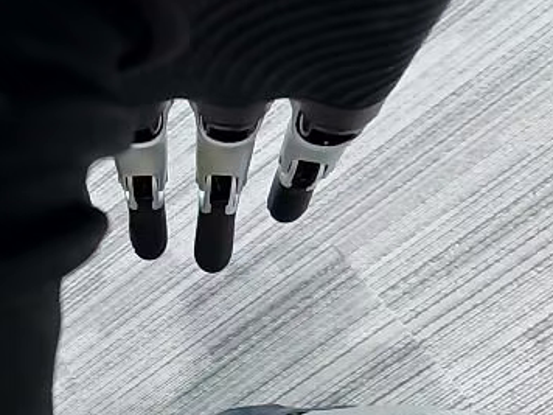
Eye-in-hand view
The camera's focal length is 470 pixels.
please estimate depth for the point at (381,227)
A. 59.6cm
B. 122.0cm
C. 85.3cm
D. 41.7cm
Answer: A.
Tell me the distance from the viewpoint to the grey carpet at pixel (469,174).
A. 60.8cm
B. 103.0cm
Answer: A.
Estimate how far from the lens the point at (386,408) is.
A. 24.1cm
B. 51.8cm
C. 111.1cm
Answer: B.
